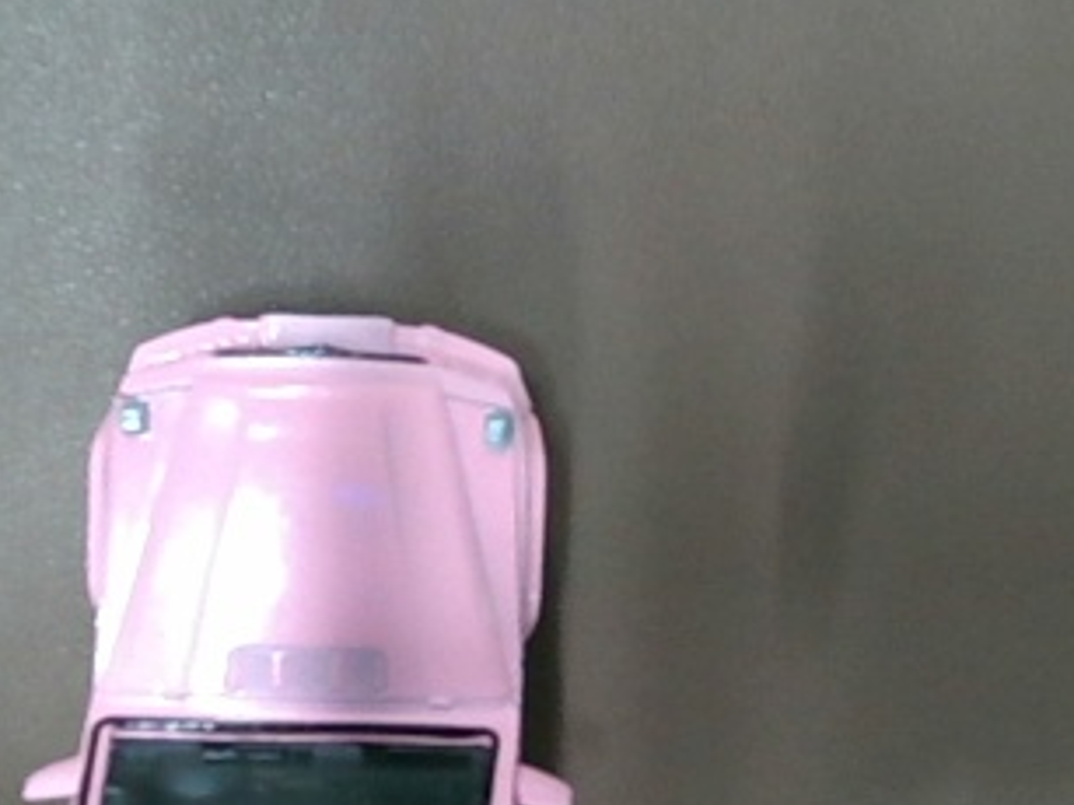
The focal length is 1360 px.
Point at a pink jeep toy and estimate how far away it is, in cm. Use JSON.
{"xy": [295, 785], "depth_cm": 13.3}
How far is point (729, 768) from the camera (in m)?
0.176
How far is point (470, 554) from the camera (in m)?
0.143
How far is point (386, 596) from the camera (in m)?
0.139
